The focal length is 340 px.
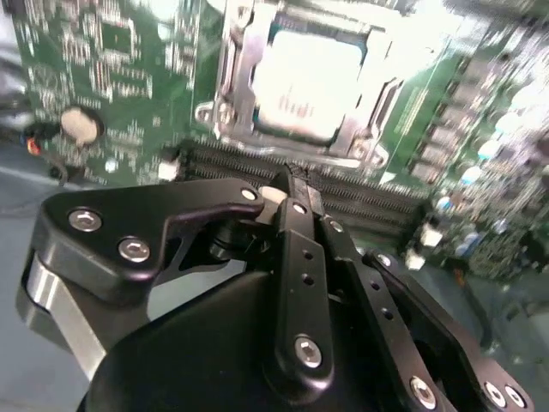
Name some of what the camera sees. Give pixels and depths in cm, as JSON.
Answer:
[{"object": "cpu", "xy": [304, 82], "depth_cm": 15.3}]

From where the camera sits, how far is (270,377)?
0.061 m

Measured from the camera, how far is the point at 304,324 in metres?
0.068

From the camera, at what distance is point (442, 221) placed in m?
0.178

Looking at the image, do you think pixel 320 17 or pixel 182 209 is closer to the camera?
pixel 182 209

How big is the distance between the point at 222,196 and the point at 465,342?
3.10 inches

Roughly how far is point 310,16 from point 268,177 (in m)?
0.083

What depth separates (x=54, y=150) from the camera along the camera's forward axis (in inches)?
7.94

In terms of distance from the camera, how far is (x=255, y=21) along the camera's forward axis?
0.142 m

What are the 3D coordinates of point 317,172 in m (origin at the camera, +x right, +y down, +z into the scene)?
(0.025, -0.017, 0.188)

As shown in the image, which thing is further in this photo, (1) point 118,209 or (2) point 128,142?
(2) point 128,142

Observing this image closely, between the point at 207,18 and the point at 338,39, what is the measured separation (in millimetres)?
58

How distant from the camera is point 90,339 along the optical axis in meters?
0.062

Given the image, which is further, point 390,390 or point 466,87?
point 466,87

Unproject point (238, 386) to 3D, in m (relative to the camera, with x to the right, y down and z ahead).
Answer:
(-0.006, 0.031, 0.058)

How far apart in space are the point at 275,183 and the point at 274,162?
3.7cm

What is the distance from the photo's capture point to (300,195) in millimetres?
136

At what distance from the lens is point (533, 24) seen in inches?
5.26
